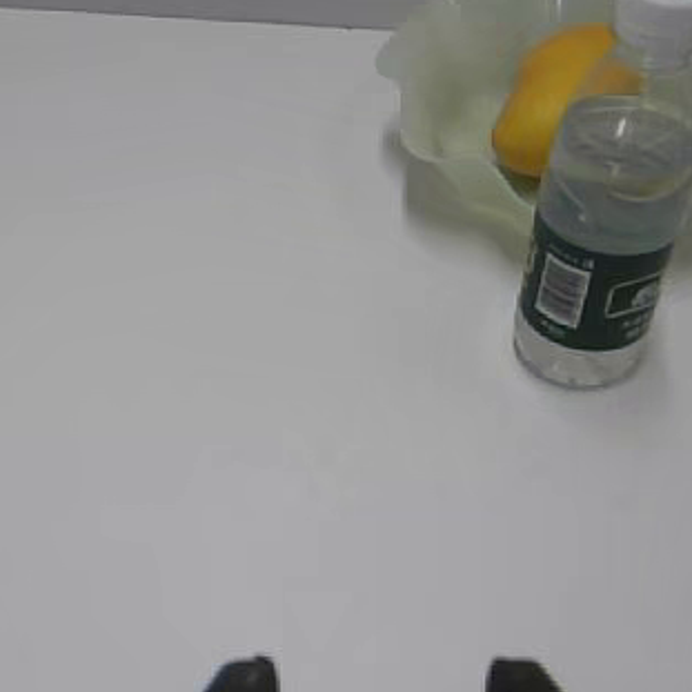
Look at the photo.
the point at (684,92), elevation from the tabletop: 13.3 centimeters
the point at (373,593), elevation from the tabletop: 0.0 centimeters
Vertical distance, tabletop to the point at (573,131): 11.5 centimeters
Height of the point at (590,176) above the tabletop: 10.5 centimeters
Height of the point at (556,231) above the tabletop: 7.7 centimeters
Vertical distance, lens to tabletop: 34.8 centimeters
